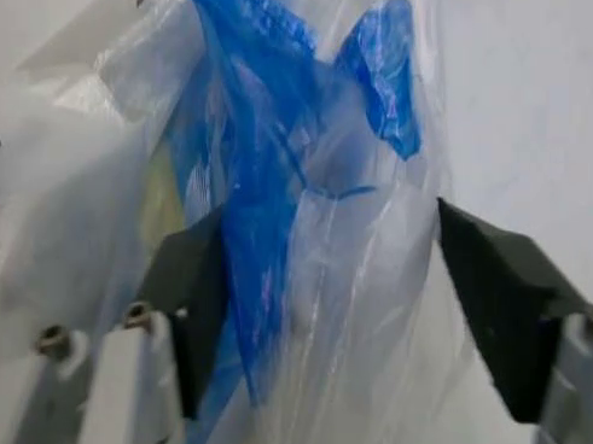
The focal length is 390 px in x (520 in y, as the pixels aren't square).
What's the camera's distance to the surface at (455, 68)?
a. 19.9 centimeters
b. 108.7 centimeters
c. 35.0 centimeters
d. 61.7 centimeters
a
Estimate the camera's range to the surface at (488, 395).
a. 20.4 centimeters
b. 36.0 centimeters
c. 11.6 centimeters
a
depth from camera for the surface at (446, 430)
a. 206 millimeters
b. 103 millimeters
a
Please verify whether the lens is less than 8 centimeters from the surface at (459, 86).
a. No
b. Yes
a
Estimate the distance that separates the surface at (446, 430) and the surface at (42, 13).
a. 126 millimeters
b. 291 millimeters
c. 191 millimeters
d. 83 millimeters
b
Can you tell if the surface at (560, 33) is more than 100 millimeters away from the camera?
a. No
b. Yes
b
